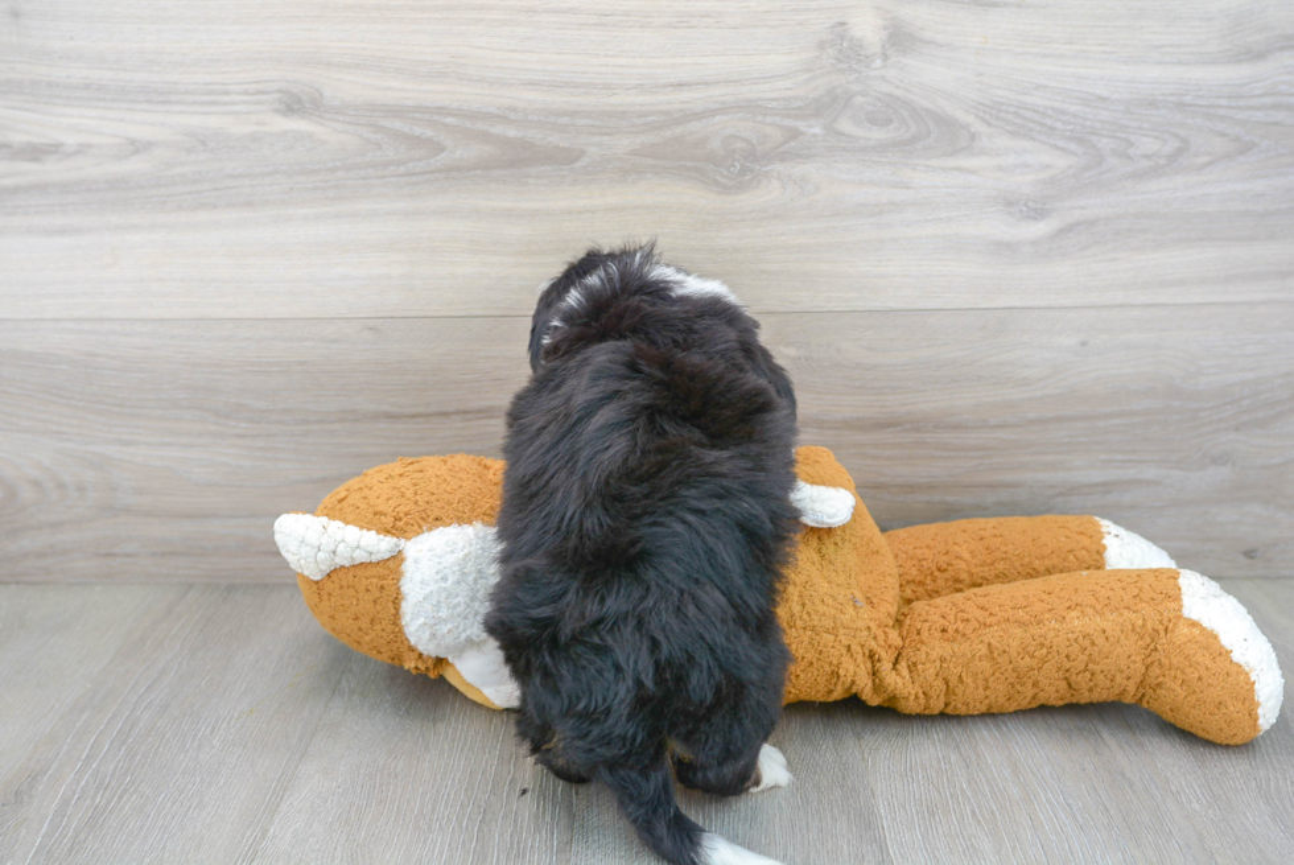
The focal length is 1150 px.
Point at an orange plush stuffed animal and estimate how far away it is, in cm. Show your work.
Location: (829, 606)
Endpoints: (283, 551), (1273, 654)
Apparent size = √((1273 − 283)² + (654 − 551)²) = 995 px
Physical size ≈ 73.0 cm
Distance = focal length × physical size / apparent size = 1150 × 73.0 / 995 = 84.4 cm
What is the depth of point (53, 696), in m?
0.931
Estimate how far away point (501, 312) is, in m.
1.002
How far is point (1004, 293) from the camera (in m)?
0.994
